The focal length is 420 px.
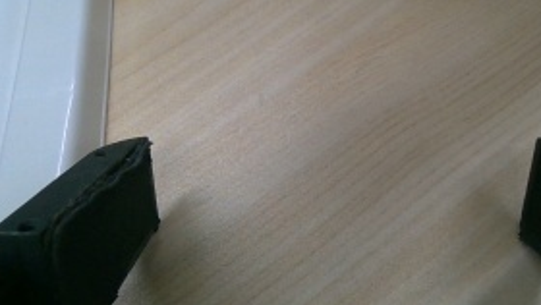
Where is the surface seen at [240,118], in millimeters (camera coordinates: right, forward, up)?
(-8, 114, 9)

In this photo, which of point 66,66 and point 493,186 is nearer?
point 493,186

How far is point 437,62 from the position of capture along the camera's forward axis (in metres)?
0.117

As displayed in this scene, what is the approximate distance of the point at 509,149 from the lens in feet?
0.340

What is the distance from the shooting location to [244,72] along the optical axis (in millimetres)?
120

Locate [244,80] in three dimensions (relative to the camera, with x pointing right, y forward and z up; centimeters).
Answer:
(-0.7, 11.9, 2.1)

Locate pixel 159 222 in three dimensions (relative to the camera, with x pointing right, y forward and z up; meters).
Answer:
(-0.026, 0.103, -0.017)

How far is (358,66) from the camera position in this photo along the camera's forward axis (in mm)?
118

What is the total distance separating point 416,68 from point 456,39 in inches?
0.67

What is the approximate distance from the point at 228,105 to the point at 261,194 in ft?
0.090

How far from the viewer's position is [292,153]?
108 millimetres

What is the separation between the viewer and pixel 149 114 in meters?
0.117

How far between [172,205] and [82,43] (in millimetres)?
60

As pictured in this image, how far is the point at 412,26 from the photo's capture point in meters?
0.123

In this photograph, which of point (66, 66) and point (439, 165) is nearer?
point (439, 165)

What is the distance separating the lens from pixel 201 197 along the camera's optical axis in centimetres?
10.5

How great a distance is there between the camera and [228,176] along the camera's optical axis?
0.352ft

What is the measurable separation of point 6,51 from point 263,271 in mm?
102

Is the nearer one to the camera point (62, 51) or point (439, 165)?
point (439, 165)

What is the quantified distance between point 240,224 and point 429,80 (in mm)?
65

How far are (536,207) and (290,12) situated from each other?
0.087 m
